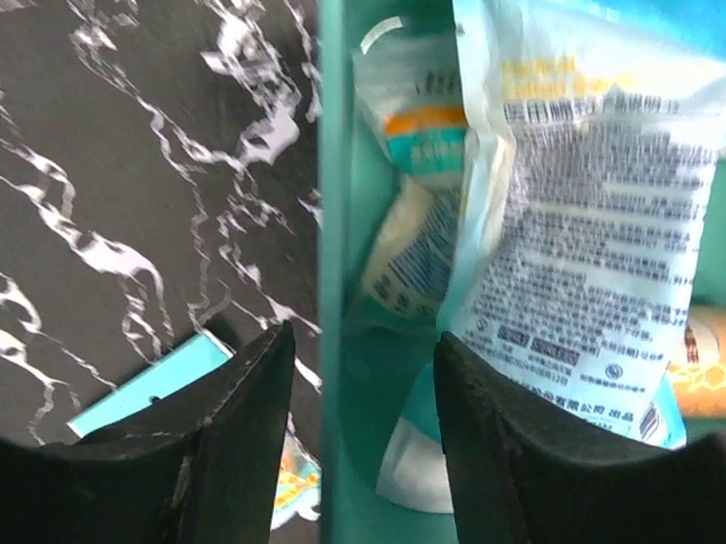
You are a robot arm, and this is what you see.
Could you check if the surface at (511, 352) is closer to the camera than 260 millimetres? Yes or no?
Yes.
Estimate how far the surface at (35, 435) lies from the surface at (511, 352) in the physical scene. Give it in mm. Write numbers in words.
Two hundred eighteen millimetres.
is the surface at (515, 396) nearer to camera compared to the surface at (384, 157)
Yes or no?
Yes.
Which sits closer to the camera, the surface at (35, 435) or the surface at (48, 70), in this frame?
The surface at (48, 70).
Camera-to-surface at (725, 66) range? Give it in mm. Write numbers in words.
One hundred ten millimetres.
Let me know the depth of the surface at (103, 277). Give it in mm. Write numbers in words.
Two hundred thirteen millimetres.
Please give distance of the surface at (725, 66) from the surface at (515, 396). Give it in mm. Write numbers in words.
Eighty-five millimetres.
